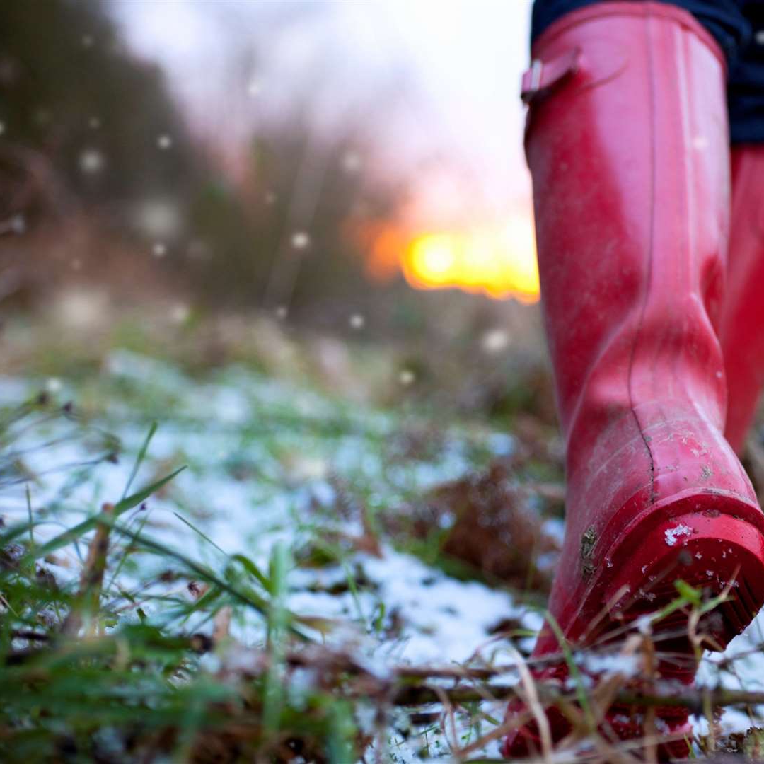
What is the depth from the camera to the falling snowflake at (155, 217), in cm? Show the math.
Edge pixels: (134, 219), (182, 219)
True span parallel to the image plane ≈ 31.3 cm
Apparent span = 182 - 134 = 48 px
Focal length ≈ 770 px
Depth = focal length · true span / apparent span = 770 · 31.3 / 48 = 502.1 cm
